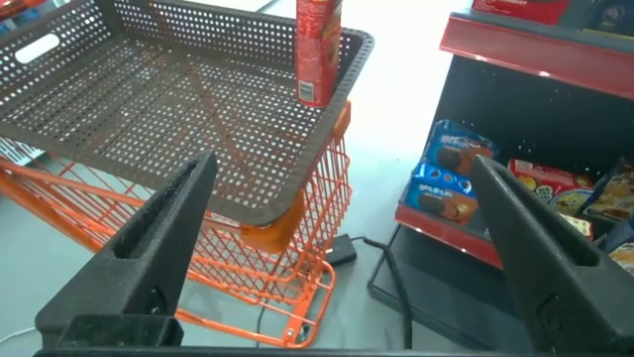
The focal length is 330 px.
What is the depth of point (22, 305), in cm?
108.7
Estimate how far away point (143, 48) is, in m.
0.60
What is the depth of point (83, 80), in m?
0.54
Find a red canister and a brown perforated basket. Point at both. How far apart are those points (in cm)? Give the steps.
Red canister: pixel (320, 50), depth ≈ 41.8 cm
Brown perforated basket: pixel (148, 118), depth ≈ 47.8 cm
Gap in the image plane ≈ 26.3 cm
Depth gap = 47.8 - 41.8 = 6.0 cm
Total distance = sqrt(gap in the image plane^2 + depth gap^2) = sqrt(26.3^2 + 6.0^2) = 27.0 cm
